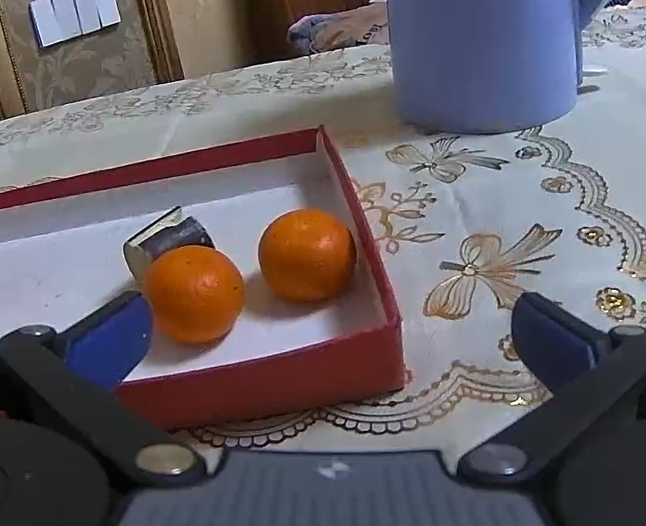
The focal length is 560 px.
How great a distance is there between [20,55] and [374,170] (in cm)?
84.1

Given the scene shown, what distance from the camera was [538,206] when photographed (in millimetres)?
287

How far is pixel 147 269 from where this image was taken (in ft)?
0.787

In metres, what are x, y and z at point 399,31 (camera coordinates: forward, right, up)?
(0.396, 0.058, 0.172)

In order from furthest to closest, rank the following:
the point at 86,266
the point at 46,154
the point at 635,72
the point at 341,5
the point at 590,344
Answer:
the point at 341,5 > the point at 46,154 > the point at 635,72 > the point at 86,266 > the point at 590,344

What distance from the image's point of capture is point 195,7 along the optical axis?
1131mm

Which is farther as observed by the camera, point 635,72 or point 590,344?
point 635,72

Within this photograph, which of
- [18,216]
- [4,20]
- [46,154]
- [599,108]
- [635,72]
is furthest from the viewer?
[4,20]

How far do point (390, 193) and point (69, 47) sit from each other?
87.7cm

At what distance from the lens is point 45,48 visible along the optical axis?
90.4 centimetres

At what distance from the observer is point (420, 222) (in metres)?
0.299

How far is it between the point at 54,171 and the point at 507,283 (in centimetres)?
39.7

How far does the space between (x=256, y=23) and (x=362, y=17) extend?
0.272 meters

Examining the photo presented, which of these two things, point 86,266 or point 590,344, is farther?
point 86,266

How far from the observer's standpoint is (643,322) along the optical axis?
20.2 centimetres

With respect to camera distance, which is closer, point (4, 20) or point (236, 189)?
point (236, 189)

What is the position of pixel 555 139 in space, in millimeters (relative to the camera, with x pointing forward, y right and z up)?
(352, 157, 79)

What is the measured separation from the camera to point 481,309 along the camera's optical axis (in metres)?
0.233

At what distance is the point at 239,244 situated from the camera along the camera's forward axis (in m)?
0.307

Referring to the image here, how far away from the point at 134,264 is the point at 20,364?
191mm

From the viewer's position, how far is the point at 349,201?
0.915 feet

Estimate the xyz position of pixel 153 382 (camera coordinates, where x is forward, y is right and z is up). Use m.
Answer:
(0.183, -0.057, -0.042)

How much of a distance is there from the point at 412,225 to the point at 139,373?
0.158 meters
